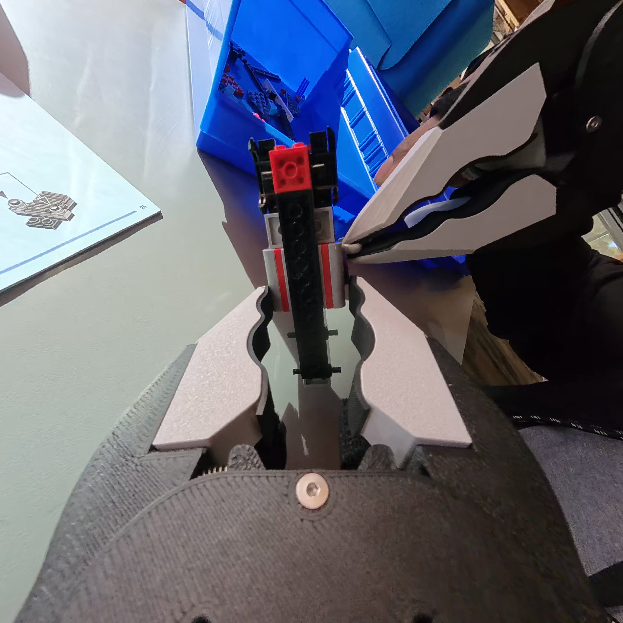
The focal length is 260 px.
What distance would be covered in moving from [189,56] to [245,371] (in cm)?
35.8

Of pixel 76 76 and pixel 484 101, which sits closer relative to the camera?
pixel 484 101

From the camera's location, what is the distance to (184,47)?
0.907ft

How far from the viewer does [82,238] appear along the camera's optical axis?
5.13 inches

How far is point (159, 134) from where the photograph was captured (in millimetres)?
198

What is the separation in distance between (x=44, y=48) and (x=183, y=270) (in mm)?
165

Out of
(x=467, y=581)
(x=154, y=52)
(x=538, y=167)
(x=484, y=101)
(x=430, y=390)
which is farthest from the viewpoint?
(x=154, y=52)

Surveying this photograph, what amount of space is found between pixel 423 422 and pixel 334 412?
131mm

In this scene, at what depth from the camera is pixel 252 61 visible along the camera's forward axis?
1.202ft

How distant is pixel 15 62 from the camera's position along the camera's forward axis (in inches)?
5.89

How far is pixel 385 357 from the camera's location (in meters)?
0.086

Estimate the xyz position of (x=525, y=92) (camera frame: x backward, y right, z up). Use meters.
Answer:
(-0.109, 0.087, 0.089)

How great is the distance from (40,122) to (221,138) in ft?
0.328

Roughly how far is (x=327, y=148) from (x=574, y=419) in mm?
264

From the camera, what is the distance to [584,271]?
257 millimetres

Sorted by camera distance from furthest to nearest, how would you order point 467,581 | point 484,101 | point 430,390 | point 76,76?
1. point 76,76
2. point 484,101
3. point 430,390
4. point 467,581

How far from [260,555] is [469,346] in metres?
3.256

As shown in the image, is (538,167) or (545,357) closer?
(538,167)

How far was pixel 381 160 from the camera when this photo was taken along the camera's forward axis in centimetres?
31.4

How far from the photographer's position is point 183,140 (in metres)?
0.212

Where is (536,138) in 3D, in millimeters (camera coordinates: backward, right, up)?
(-128, 107, 82)

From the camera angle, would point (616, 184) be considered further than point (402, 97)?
No

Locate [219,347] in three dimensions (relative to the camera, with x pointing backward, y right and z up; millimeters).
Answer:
(-90, -31, -13)
